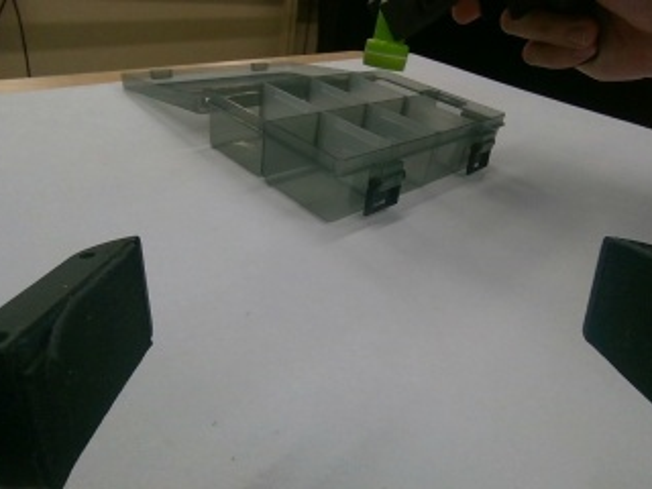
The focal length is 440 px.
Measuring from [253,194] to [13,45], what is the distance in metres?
1.44

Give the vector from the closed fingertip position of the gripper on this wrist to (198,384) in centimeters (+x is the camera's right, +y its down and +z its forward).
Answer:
(-5.4, 4.8, 4.7)

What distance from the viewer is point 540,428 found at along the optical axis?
0.17 meters

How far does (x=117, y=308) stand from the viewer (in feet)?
0.26

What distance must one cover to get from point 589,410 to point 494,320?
0.05 m

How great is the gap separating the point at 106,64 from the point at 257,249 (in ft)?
5.08

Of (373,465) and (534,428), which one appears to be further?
(534,428)

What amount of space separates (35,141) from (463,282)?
0.29 m

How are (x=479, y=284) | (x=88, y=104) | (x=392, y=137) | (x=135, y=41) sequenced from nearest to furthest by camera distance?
(x=479, y=284) → (x=392, y=137) → (x=88, y=104) → (x=135, y=41)

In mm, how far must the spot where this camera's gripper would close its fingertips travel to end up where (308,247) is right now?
128

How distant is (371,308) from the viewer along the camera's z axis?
0.21m

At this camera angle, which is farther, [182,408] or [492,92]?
[492,92]

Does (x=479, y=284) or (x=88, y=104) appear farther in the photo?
(x=88, y=104)

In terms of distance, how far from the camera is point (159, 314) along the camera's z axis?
7.22 inches

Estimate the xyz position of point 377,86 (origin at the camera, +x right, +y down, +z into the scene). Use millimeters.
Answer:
(44, -134, 376)

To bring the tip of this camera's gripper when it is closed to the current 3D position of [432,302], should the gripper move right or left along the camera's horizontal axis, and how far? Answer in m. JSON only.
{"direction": "right", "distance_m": 0.044}

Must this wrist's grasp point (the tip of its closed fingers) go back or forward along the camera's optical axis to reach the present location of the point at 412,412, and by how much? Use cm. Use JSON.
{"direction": "forward", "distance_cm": 5.1}

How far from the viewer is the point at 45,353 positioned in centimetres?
6.1

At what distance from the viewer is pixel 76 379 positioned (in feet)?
0.22

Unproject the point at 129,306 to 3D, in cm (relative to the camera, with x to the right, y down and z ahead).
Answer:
(-3.7, 1.2, 8.2)

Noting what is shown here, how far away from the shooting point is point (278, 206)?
0.27 m

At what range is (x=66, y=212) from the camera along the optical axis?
23.2cm

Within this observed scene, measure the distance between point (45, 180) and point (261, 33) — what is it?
176.2cm

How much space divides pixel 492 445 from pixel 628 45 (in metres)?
0.26

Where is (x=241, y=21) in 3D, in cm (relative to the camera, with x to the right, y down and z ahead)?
(-33.2, -87.5, 172.2)

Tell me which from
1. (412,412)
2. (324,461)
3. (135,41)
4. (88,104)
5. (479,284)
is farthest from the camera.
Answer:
(135,41)

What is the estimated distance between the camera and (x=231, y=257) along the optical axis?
221mm
